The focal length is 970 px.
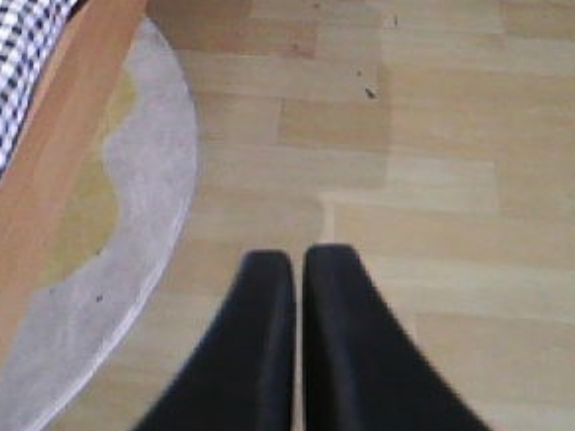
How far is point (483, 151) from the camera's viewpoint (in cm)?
159.2

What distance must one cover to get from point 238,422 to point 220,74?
1.661 metres

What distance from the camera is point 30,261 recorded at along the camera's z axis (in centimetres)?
99.2

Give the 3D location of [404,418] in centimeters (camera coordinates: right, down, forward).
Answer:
(1.0, 1.6, 8.4)

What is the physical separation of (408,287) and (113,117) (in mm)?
560

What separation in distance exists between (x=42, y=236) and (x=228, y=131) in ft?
2.028

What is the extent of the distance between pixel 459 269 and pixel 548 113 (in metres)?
0.424

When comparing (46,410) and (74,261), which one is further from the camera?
(74,261)

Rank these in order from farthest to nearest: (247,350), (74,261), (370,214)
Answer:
(370,214) > (74,261) > (247,350)

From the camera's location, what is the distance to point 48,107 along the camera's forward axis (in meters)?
1.008

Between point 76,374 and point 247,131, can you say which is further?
point 247,131

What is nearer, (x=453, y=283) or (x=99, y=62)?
(x=99, y=62)

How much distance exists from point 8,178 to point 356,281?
2.767 ft

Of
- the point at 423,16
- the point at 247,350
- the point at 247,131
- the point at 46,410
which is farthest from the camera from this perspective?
the point at 423,16

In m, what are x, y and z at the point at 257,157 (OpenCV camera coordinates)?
(-0.046, -0.092, 1.555)

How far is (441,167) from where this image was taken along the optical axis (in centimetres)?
155.8

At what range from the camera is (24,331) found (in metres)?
1.268

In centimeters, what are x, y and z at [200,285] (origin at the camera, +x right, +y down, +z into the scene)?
(-11.6, 9.3, 135.3)

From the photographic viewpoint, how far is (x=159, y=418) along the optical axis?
0.083 meters

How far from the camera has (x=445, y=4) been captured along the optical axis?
1.921 metres

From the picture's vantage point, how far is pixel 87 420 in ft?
3.916

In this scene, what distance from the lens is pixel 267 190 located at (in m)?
1.496

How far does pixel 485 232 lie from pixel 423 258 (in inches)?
4.36
